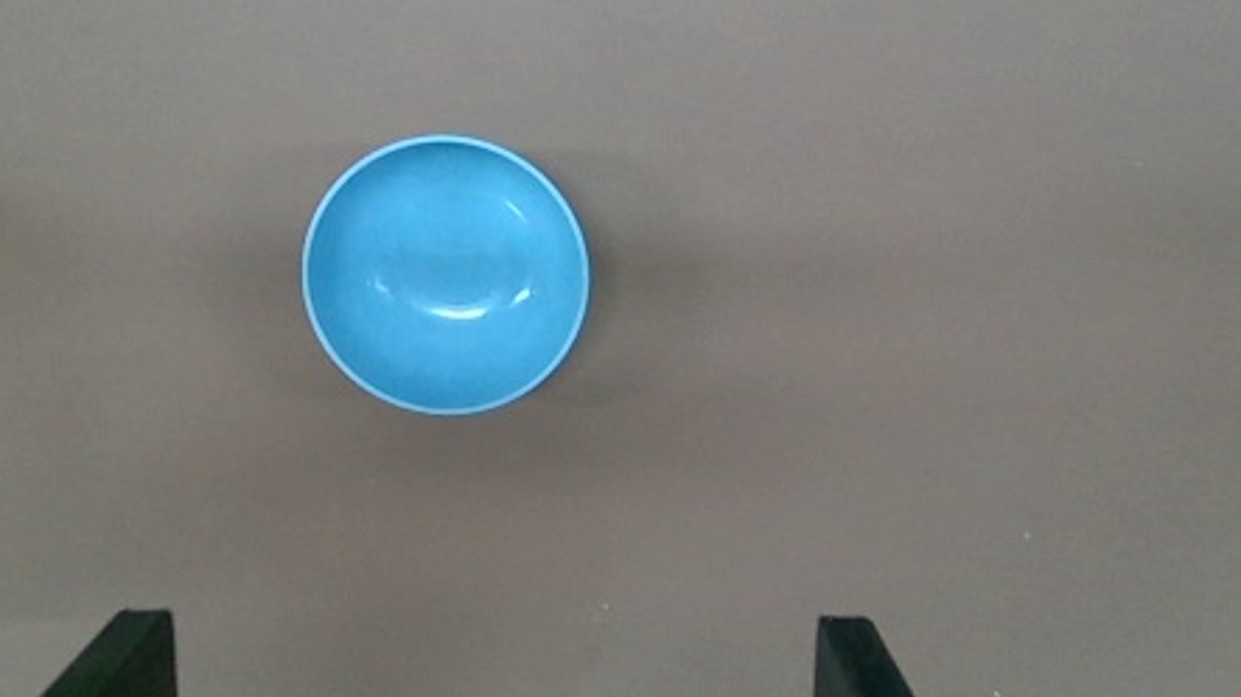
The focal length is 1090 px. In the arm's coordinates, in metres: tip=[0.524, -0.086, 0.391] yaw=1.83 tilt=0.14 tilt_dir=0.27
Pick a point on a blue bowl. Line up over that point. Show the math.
Blue bowl: at (444, 253)
Spot straight below the gripper: (545, 189)
Offset right in the image ≈ -0.052 m
Offset up in the image ≈ -0.037 m
Image right, in the arm's axes = (cos(yaw), sin(yaw)) = (cos(1.83), sin(1.83)) = (-0.256, 0.967)
Image up, in the arm's axes = (-sin(yaw), cos(yaw)) = (-0.967, -0.256)
Move = offset right × image right + offset up × image up = -0.052 × (-0.256, 0.967) + (-0.037) × (-0.967, -0.256) = (0.049, -0.041) m
New position = tip + move = (0.524, -0.086) + (0.049, -0.041) = (0.573, -0.127) m
Length of the move = √(0.049² + (-0.041)²) = 0.064 m
Already lined up (within 0.02 m)? 0.064 ≥ 0.02, so no
